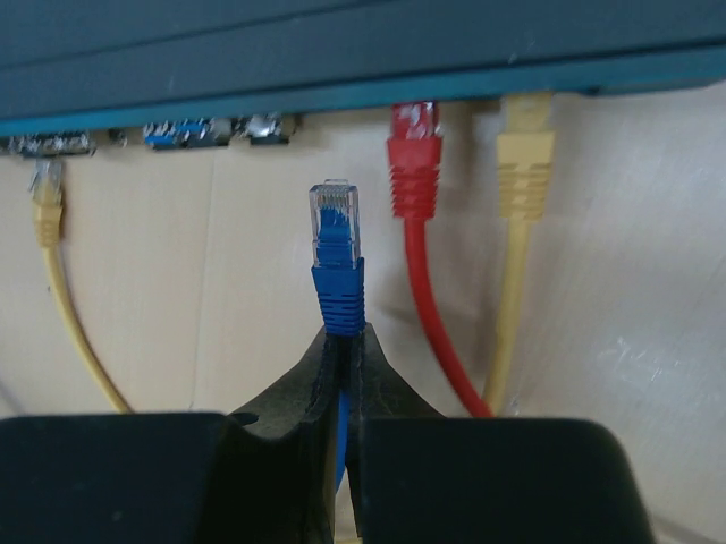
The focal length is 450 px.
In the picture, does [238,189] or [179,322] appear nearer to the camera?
[238,189]

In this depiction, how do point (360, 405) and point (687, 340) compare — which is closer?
point (360, 405)

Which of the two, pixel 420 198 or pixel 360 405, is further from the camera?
pixel 420 198

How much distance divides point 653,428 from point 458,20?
0.13 m

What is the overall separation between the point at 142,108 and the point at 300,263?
73mm

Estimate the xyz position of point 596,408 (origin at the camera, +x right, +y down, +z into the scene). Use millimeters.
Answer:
(74, 43, 143)

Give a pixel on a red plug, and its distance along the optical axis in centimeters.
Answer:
[416,159], 11.3 centimeters

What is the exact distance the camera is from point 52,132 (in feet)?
0.49

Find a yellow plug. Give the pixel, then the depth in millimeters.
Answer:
[525,159], 104 millimeters

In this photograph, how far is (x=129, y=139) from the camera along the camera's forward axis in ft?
0.60

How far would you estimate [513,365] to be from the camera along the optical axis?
14.9 centimetres

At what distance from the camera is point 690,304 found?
0.407 ft

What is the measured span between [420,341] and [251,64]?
0.10 m

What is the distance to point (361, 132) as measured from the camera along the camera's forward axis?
0.15 meters

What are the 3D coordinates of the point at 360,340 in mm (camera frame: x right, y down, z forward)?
(-1, 18, 122)

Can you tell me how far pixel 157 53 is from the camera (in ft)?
0.39

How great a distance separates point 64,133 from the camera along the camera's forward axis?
15.2 centimetres

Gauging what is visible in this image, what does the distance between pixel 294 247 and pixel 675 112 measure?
0.408 ft

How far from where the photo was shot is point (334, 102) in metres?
0.11
